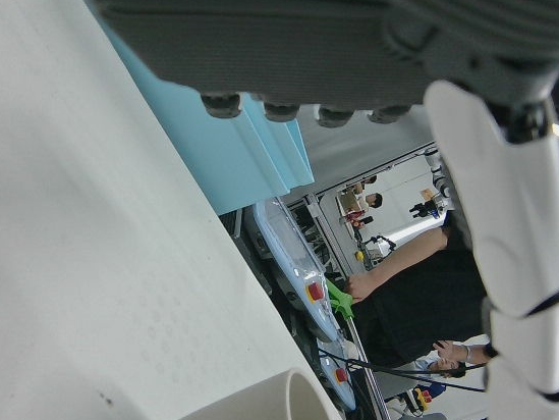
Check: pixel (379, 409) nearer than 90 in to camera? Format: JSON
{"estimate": true}
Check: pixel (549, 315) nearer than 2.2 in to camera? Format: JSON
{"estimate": false}
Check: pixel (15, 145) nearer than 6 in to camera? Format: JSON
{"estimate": false}
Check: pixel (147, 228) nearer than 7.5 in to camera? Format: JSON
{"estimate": false}
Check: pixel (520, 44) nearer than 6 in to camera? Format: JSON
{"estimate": true}
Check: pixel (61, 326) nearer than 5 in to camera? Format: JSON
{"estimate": false}
